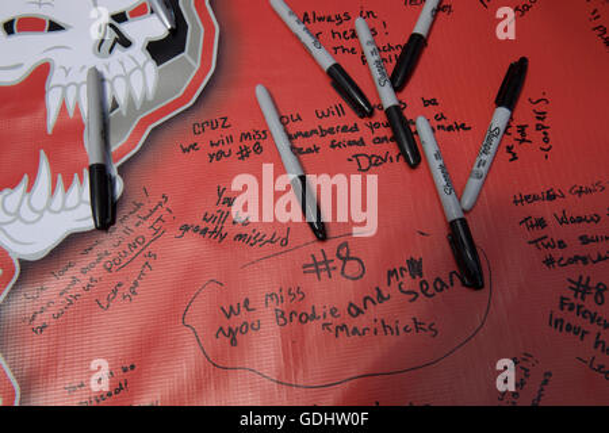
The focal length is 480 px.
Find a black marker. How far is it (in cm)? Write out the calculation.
Location: (452, 210)
Endpoints: (421, 117), (477, 287)
Apparent size = sqrt((477 - 421)^2 + (287 - 117)^2) = 179 px
True size ≈ 8.0 cm
Depth = focal length * true size / apparent size = 480 * 8.0 / 179 = 21.5 cm
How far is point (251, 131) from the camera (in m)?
0.24
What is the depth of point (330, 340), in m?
0.21
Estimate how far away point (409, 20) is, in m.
0.26
